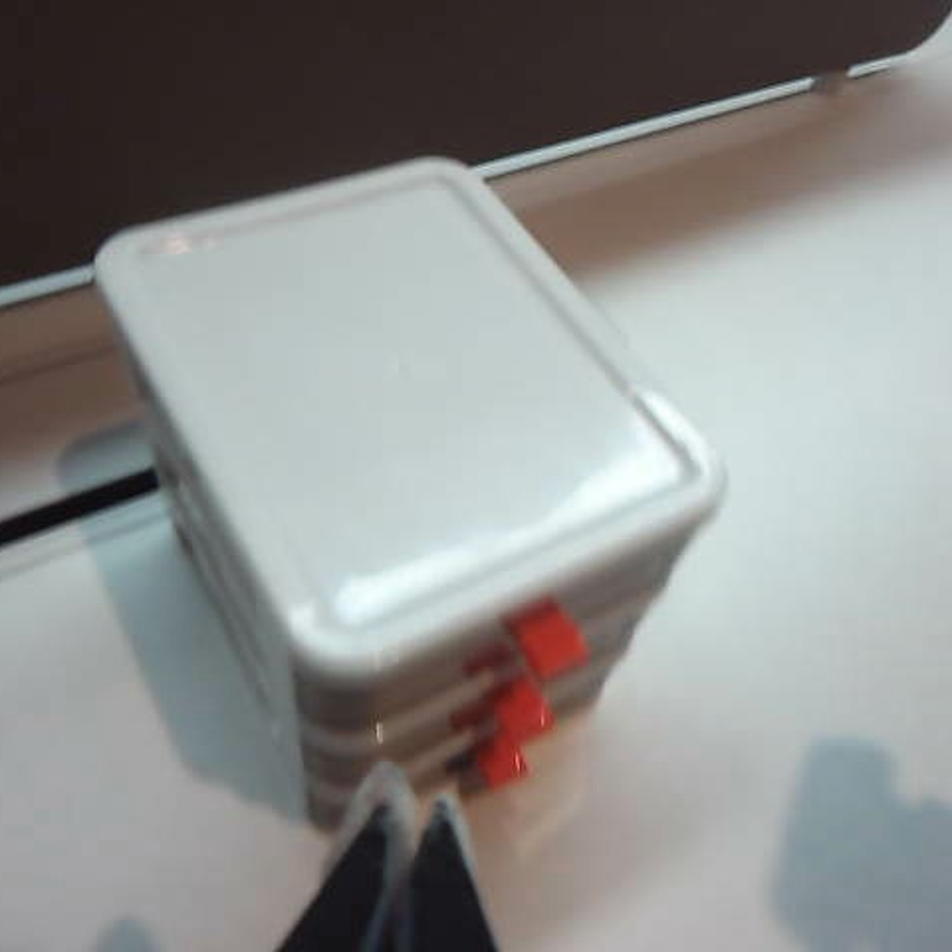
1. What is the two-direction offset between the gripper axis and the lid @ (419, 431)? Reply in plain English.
Shift 1 cm left and 3 cm down.
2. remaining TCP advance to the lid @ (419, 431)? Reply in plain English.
16 cm more.
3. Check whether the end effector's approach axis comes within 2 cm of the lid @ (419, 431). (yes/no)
no
